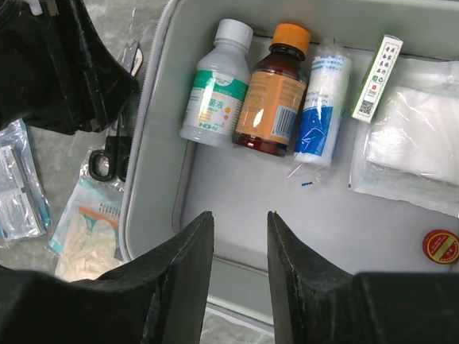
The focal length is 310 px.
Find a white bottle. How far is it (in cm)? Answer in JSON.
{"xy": [222, 79], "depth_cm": 23.8}
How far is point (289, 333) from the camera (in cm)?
6.5
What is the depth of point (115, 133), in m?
0.320
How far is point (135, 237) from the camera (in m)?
0.232
